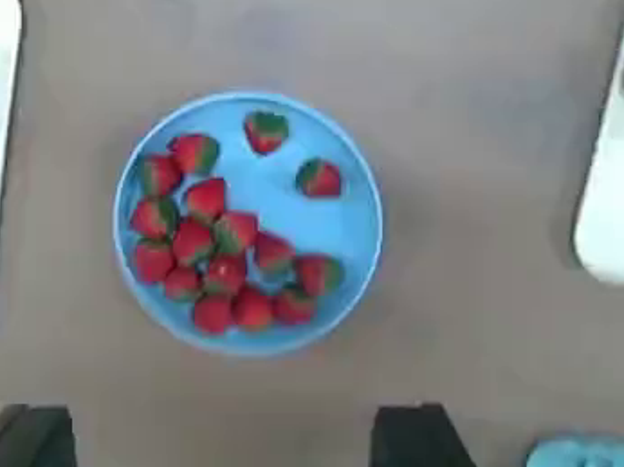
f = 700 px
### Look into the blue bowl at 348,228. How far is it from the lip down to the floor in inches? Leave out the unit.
0.9

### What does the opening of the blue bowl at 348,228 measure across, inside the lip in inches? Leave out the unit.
7.5

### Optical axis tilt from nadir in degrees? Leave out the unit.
14

